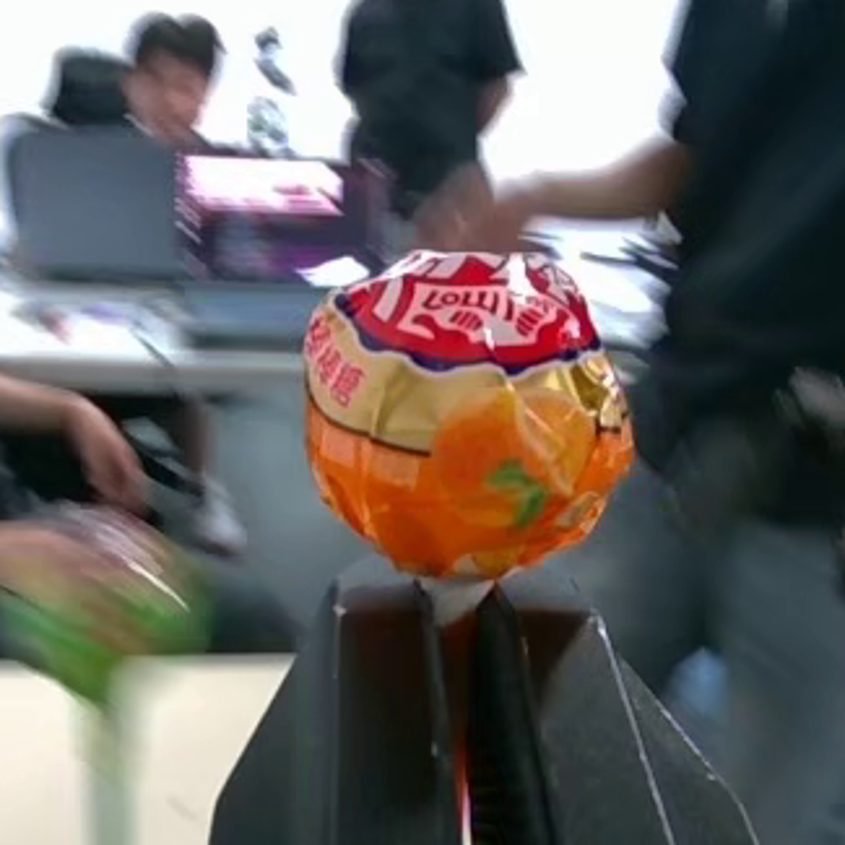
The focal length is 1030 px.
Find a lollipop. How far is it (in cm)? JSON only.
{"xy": [466, 406], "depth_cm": 7.8}
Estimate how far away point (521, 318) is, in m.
0.082
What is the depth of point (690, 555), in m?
0.892
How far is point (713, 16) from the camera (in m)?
0.805
